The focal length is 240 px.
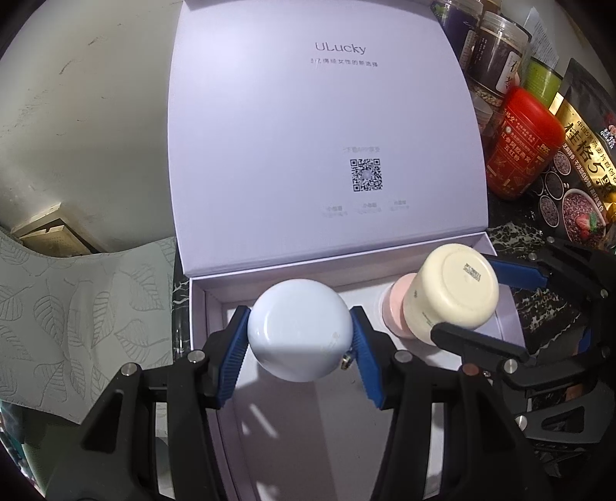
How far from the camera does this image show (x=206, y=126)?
0.350 ft

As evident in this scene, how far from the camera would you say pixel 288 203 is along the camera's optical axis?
4.70 inches

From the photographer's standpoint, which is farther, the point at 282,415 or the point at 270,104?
the point at 282,415

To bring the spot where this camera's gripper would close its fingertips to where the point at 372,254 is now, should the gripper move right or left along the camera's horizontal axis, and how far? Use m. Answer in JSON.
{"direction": "right", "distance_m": 0.043}

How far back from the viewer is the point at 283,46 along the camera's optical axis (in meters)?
0.102

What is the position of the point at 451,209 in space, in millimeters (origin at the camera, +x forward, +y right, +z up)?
(131, 100, 26)

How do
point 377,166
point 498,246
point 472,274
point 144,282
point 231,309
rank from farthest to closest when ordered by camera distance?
point 144,282, point 498,246, point 231,309, point 377,166, point 472,274

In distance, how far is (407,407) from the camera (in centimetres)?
5.1

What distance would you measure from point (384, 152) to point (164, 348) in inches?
19.30

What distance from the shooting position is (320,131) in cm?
11.4

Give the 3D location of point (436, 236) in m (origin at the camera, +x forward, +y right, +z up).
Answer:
(0.134, 0.088, 0.008)

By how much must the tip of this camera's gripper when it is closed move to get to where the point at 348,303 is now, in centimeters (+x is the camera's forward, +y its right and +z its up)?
(3.9, 3.7, -0.6)

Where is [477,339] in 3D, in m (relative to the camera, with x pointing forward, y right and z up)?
(0.070, 0.072, -0.037)

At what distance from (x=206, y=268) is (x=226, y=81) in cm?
10.5

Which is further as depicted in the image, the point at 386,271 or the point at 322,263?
the point at 386,271

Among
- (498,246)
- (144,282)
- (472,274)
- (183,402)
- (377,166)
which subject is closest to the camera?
(183,402)

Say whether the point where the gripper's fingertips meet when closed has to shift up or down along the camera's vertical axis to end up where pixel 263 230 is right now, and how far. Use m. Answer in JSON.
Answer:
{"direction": "up", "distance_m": 0.044}

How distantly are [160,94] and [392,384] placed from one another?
0.378 meters

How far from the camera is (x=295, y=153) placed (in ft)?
0.377

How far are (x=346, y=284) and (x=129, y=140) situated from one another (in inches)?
15.13

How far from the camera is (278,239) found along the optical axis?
0.122m

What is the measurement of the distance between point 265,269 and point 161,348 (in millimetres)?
416

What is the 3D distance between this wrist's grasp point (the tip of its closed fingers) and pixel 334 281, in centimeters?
4.2

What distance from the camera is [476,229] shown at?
0.453 feet

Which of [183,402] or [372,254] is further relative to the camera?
[372,254]

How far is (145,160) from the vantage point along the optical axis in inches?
12.77

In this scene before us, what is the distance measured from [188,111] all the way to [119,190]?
0.402 meters
